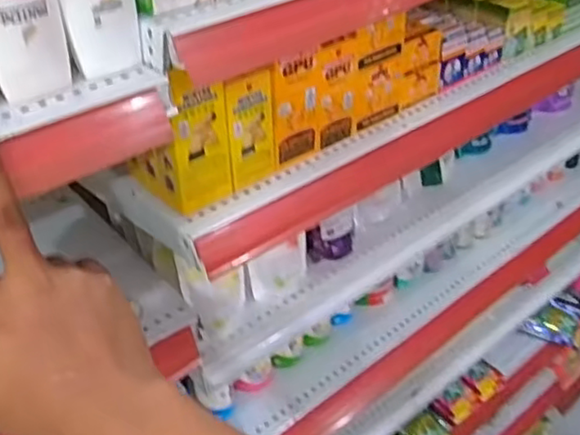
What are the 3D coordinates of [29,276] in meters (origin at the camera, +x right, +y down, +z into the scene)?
(-0.149, 0.033, 0.360)

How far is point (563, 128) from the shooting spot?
41.20 inches

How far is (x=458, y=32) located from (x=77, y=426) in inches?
22.24

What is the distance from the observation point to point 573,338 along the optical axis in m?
1.331

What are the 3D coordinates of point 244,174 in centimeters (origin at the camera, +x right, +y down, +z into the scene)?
(-4.3, -4.0, 57.7)

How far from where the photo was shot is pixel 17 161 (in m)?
0.392

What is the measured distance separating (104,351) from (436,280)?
0.697m

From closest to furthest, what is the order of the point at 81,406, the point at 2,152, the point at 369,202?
the point at 81,406, the point at 2,152, the point at 369,202

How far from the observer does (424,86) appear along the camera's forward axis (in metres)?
0.700

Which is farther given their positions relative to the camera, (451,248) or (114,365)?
(451,248)

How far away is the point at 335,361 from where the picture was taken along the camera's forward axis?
850mm

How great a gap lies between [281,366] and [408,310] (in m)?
0.223

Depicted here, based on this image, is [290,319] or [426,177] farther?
[426,177]

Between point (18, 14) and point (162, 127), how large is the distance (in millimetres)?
121

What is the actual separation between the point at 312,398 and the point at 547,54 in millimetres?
556

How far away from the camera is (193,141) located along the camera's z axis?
521 millimetres

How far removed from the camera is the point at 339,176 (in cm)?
69.2

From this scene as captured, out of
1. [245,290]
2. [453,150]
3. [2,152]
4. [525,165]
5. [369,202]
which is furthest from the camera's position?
[525,165]

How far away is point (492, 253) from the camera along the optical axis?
1.047 m

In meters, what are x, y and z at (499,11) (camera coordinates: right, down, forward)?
(0.248, -0.247, 0.748)

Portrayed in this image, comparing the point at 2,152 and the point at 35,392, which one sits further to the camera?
the point at 2,152

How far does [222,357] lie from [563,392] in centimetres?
107.8

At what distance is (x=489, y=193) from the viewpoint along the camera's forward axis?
100.0cm
